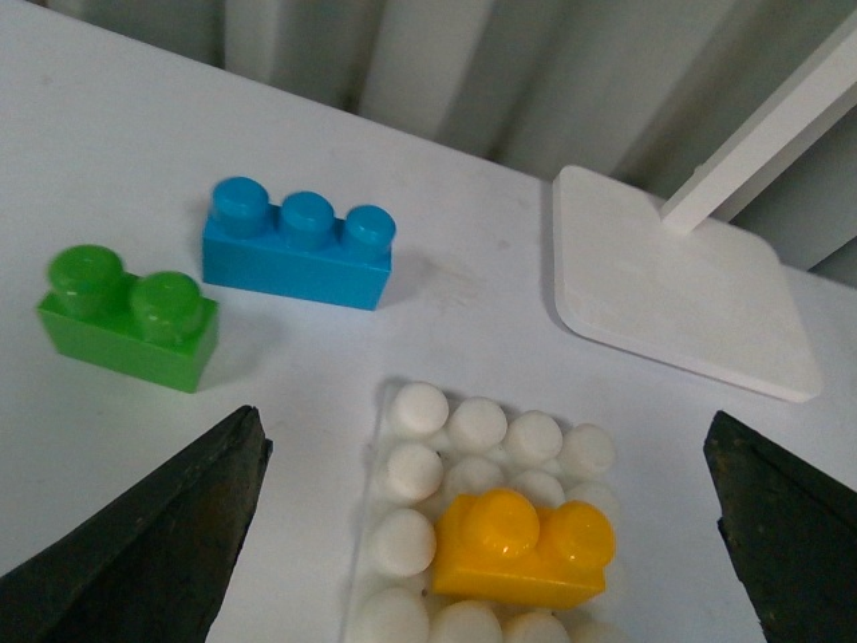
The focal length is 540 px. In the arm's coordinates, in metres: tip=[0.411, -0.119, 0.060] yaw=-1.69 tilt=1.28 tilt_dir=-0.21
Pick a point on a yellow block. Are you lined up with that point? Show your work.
Yellow block: at (506, 549)
Going straight down, the gripper lands at: (334, 627)
Offset right in the image ≈ 0.049 m
Offset up in the image ≈ 0.016 m
Image right, in the arm's axes = (cos(yaw), sin(yaw)) = (cos(-1.69), sin(-1.69)) = (-0.119, -0.993)
Image up, in the arm's axes = (-sin(yaw), cos(yaw)) = (0.993, -0.119)
Move = offset right * image right + offset up * image up = 0.049 * (-0.119, -0.993) + 0.016 * (0.993, -0.119) = (0.010, -0.051) m
New position = tip + move = (0.411, -0.119) + (0.010, -0.051) = (0.421, -0.170) m
Length of the move = sqrt(0.010^2 + (-0.051)^2) = 0.052 m
Lined up (within 0.02 m)? 0.052 >= 0.02, so no
